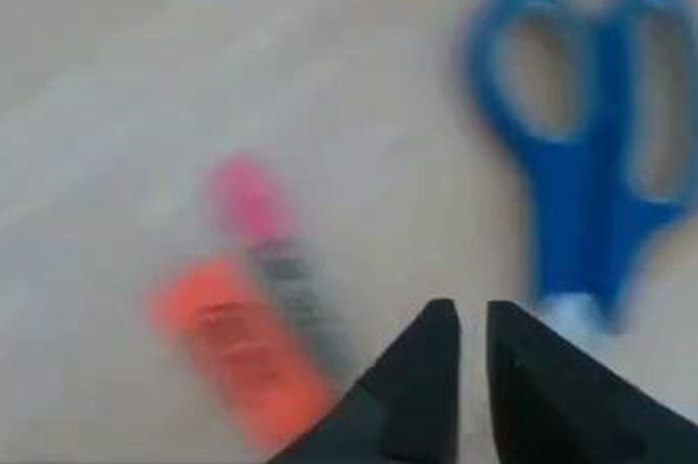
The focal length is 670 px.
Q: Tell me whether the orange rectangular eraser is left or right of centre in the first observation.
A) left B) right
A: A
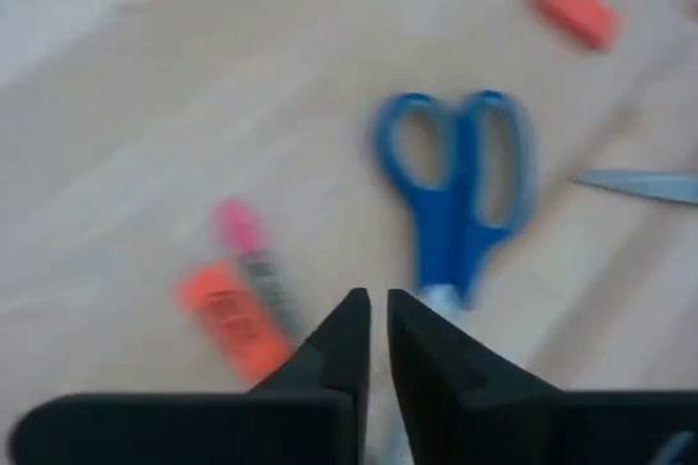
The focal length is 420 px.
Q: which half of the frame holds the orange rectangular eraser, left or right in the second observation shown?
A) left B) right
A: A
